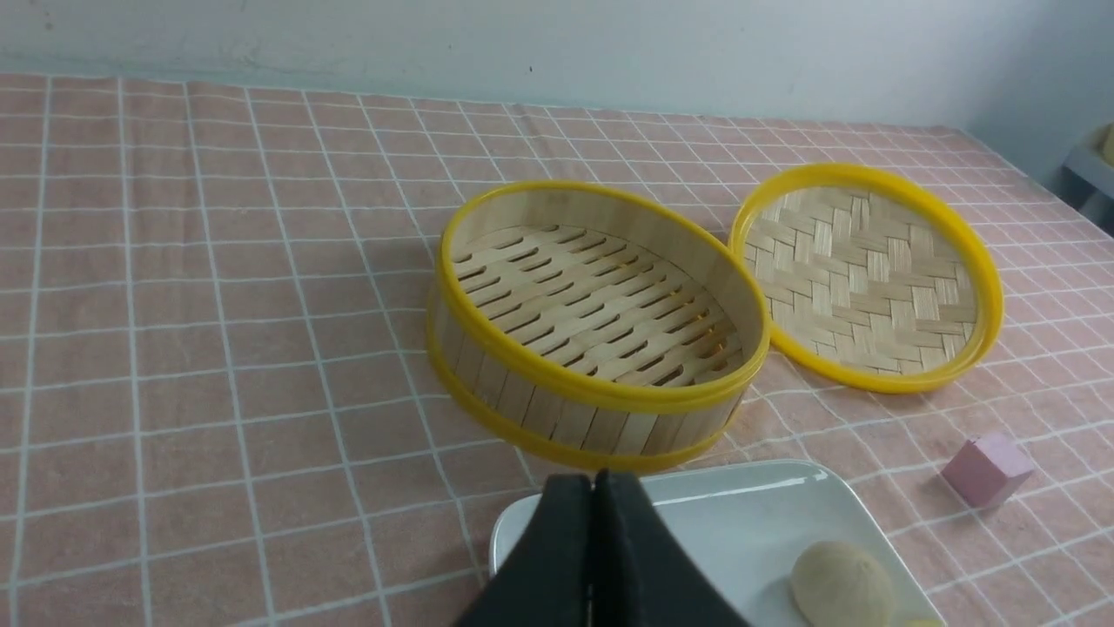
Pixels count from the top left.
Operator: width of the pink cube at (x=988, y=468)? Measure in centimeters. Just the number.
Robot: 4.8
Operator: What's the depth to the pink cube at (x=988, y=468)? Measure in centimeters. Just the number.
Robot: 51.6
